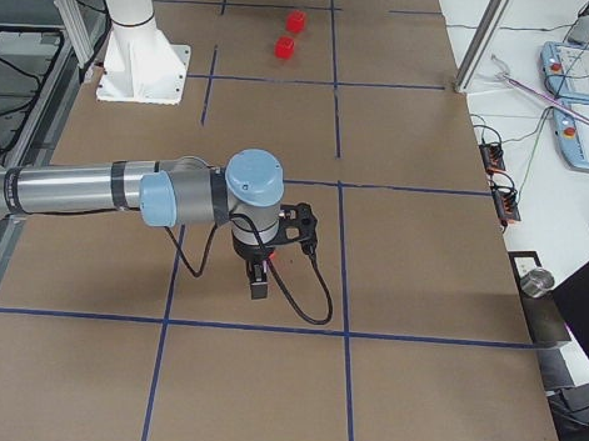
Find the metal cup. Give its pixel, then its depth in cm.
(534, 284), 108.4 cm
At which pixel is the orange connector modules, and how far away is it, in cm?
(504, 198), 129.3 cm
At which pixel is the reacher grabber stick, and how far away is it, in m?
(507, 75), 1.648 m
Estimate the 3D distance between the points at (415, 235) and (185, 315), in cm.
59.3
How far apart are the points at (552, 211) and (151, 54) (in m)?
1.245
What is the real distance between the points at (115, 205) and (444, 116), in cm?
105.6
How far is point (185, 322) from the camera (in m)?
1.025
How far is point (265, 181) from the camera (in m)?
0.595
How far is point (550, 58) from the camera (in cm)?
165.2
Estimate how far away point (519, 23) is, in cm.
183.4
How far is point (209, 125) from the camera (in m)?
1.361
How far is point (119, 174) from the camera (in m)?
0.731
